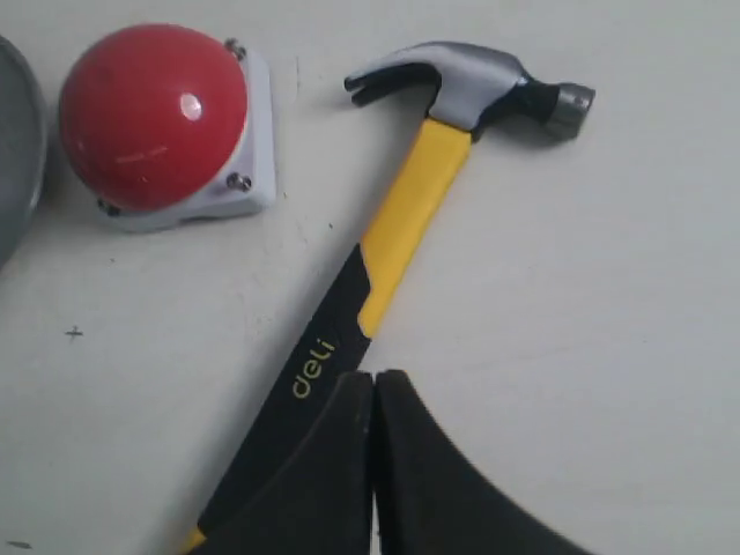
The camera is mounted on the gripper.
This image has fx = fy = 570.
Question: From the camera's view, the space between the yellow-and-black handle and the red button at column 153, row 104 lies on which side of the yellow-and-black handle, left or right?
(A) left (B) right
Answer: A

Question: Tap the yellow-and-black handle on its left side, camera view. Does the yellow-and-black handle end up closer or farther, relative to the red button at column 153, row 104?
(A) farther (B) closer
Answer: A

Question: With pixel rows counted downward from the top edge, which has the smaller row number, the red button at column 153, row 104 or the yellow-and-black handle?
(A) the yellow-and-black handle (B) the red button
Answer: B

